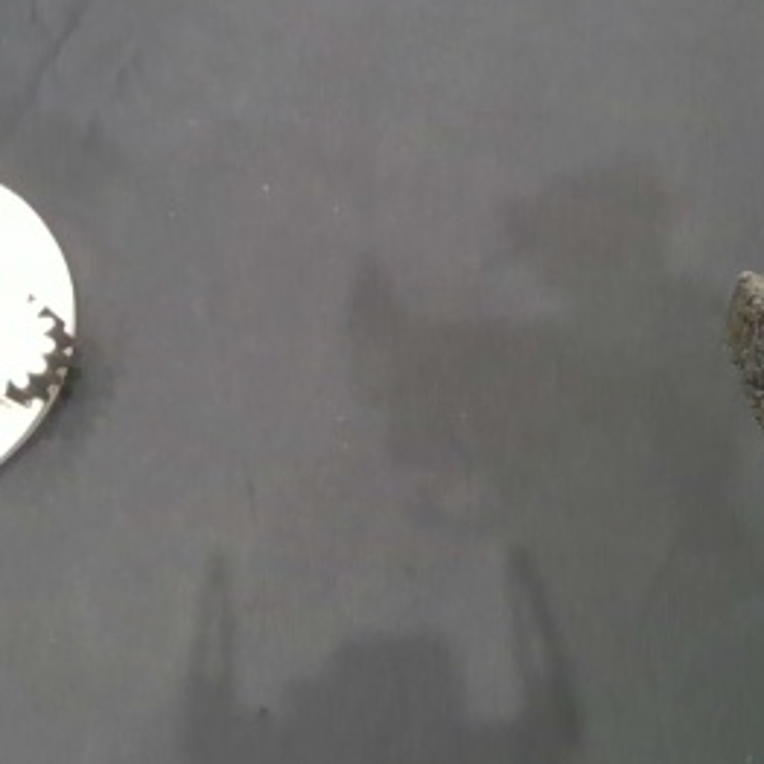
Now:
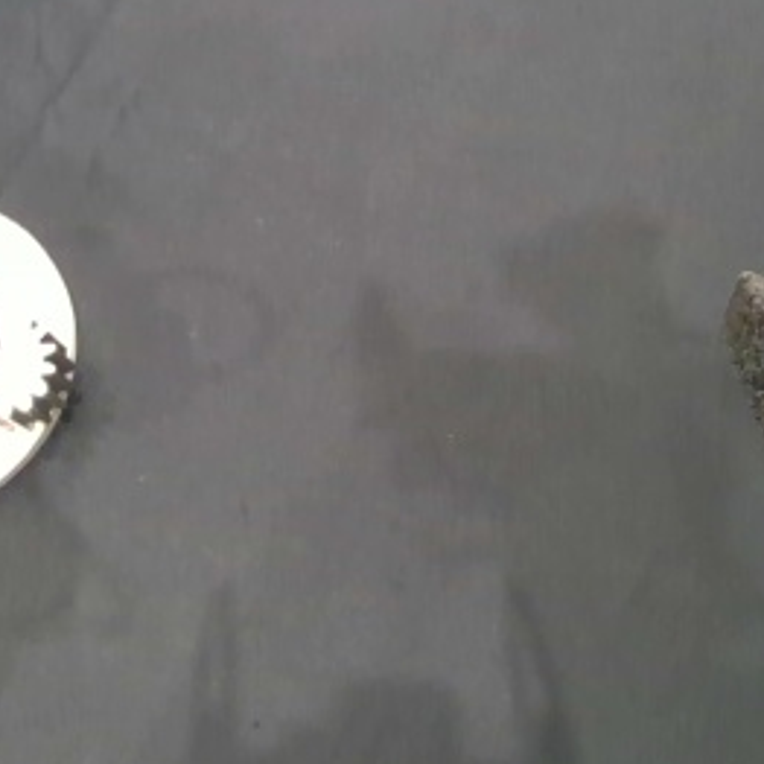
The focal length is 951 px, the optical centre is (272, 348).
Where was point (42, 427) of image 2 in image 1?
[40, 404]
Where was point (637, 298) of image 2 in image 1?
[659, 271]
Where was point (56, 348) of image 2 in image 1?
[55, 323]
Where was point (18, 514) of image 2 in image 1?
[18, 494]
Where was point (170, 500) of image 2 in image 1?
[173, 479]
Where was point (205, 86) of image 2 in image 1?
[208, 46]
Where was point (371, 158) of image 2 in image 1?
[382, 123]
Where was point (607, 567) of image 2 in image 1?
[625, 550]
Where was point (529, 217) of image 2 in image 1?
[547, 185]
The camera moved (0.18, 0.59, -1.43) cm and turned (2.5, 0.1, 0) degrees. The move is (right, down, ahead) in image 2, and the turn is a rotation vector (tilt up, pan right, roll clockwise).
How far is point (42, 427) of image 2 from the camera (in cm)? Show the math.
Same point in image 1: (40, 404)
Lens distortion: small
Corrected for the turn = (40, 404) rotated by (-2.5, -0.1, 0) degrees = (37, 446)
Parallax in y = 446 - 427 = 19 px
Pixels from centre = 446 - 348 = 98 px
Depth = (focal length * move down - pixels from centre * move ahead) / parallax = (951 * 0.59 - 98 * (-1.43)) / 19 = (561.09 - (-140.14)) / 19 = 701.23 / 19 = 36.9 cm
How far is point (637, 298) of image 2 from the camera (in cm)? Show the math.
Same point in image 1: (659, 271)
Lens distortion: small
Corrected for the turn = (659, 271) rotated by (-2.5, -0.1, 0) degrees = (656, 313)
Parallax in x = 656 - 637 = 19 px
Pixels from centre = 656 - 272 = 384 px
Depth = (focal length * move right - pixels from centre * move ahead) / parallax = (951 * 0.18 - 384 * (-1.43)) / 19 = (171.18 - (-549.12)) / 19 = 720.3 / 19 = 37.9 cm
